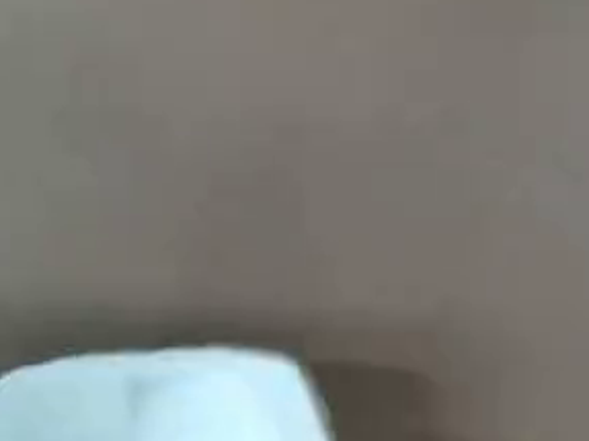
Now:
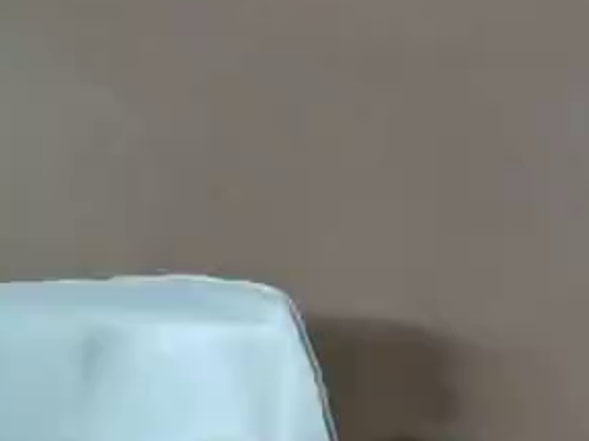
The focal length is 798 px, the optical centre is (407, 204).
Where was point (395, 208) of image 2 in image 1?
[389, 266]
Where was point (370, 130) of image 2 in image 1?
[365, 199]
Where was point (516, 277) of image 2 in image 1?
[493, 325]
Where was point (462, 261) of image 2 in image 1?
[448, 311]
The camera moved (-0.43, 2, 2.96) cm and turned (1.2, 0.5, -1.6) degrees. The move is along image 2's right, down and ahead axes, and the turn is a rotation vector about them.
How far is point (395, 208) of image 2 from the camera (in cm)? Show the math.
Match in image 1: (389, 266)
Lens distortion: small
Without the rotation = (389, 266) rotated by (-1.2, -0.5, 1.6) degrees = (380, 282)
Parallax in y = 282 - 208 = 74 px
Pixels from centre = 282 - 204 = 78 px
Depth = (focal length × move down - pixels from centre × move ahead) / parallax = (798 × 2 - 78 × 2.96) / 74 = (1596 - 230.88) / 74 = 1365.12 / 74 = 18.4 cm
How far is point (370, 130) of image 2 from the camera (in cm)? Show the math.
Match in image 1: (365, 199)
Lens distortion: small
Without the rotation = (365, 199) rotated by (-1.2, -0.5, 1.6) degrees = (358, 214)
Parallax in y = 214 - 130 = 84 px
Pixels from centre = 214 - 204 = 10 px
Depth = (focal length × move down - pixels from centre × move ahead) / parallax = (798 × 2 - 10 × 2.96) / 84 = (1596 - 29.6) / 84 = 1566.4 / 84 = 18.6 cm
